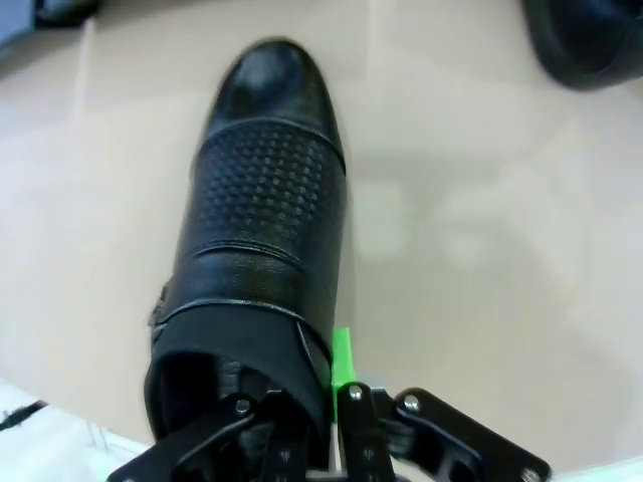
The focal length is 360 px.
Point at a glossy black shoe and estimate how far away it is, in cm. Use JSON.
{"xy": [242, 320], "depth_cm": 10.5}
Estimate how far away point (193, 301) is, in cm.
11.0
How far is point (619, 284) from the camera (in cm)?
17.8
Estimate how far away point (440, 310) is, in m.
0.203
